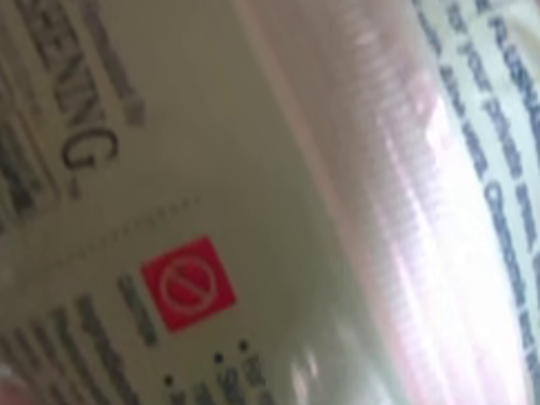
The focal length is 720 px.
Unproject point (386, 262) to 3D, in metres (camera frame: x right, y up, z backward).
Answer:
(0.011, -0.005, -0.065)

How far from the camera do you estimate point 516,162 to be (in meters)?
0.07

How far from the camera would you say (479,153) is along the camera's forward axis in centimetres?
6.9

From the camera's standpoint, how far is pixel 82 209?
6.4cm

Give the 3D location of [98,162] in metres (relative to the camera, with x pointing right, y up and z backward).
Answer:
(-0.015, 0.003, -0.064)

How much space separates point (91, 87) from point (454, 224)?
35 mm

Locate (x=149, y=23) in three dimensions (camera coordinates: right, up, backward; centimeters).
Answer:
(-1.1, 1.6, -6.6)

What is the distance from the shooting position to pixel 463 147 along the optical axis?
68mm

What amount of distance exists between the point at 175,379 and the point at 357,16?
3.7 cm

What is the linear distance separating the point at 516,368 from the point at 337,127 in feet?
0.10

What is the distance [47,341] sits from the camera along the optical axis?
0.07m

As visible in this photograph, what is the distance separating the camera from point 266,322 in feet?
0.20

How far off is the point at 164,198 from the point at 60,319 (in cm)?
1.4

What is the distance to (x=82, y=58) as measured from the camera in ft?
0.22

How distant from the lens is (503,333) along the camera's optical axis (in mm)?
70

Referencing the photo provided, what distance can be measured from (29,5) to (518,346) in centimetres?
5.7

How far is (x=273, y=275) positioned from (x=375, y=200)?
0.01m

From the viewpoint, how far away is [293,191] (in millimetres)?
64
